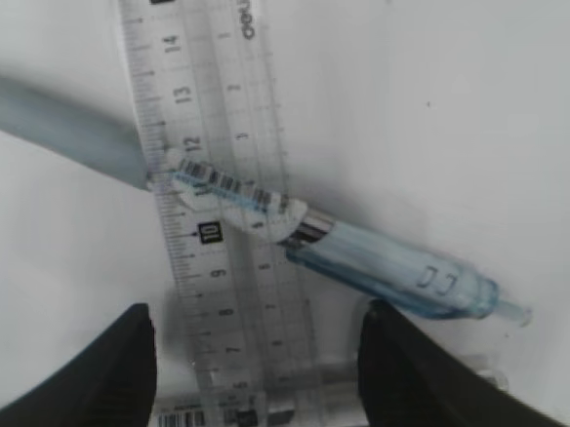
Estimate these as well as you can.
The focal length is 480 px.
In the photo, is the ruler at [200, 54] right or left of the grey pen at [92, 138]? Right.
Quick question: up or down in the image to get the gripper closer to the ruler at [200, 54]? Up.
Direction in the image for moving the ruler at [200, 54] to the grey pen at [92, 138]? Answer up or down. Down.
